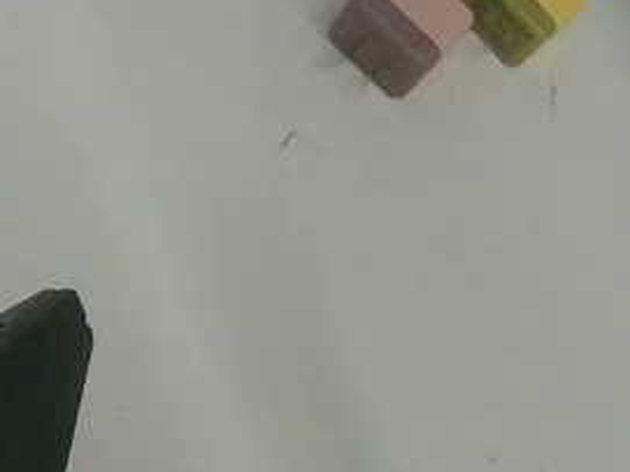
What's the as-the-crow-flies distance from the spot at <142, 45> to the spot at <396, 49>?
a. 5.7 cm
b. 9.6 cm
b

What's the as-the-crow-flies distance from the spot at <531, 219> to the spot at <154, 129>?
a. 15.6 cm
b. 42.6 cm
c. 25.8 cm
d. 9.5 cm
a

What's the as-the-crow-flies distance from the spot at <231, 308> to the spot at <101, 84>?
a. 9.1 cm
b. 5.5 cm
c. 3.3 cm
a

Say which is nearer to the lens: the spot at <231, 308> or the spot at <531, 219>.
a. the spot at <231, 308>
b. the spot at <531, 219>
a

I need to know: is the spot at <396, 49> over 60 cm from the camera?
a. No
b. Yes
a

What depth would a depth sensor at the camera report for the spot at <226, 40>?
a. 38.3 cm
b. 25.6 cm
a

